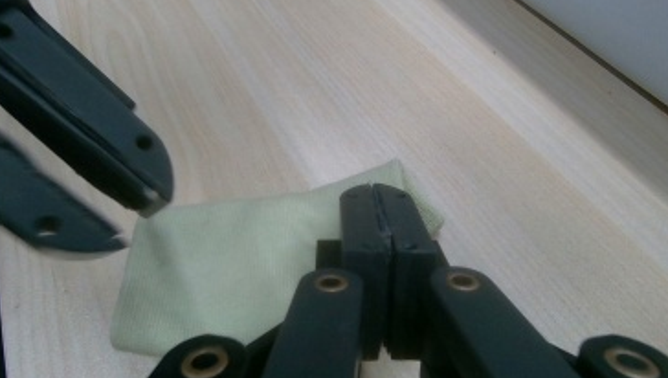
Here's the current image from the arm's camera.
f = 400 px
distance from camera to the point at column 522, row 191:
14.3 centimeters
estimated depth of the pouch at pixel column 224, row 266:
12.7 centimeters
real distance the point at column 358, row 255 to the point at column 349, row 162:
8.5 centimeters
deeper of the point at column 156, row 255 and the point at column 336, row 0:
the point at column 336, row 0
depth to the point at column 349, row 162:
15.5 centimeters
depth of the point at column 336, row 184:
15.0 centimeters
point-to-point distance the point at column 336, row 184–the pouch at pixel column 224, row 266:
5.0 centimeters
